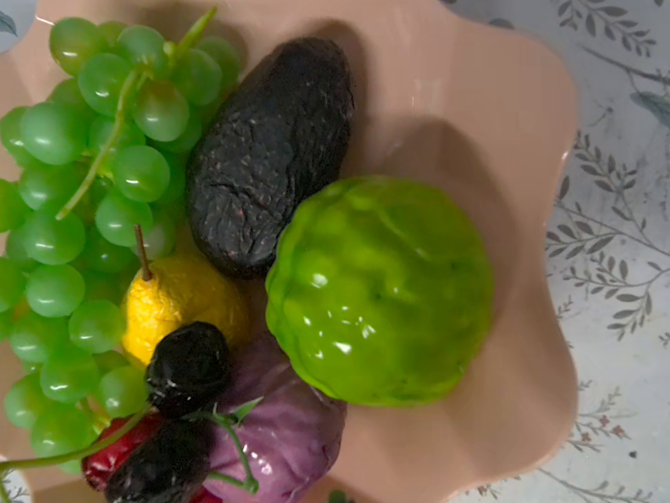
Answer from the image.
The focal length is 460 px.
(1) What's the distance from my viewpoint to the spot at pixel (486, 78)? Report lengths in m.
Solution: 0.155 m.
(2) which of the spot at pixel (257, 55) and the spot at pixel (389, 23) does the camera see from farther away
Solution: It's the spot at pixel (257, 55).
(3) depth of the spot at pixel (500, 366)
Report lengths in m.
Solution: Approximately 0.154 m.
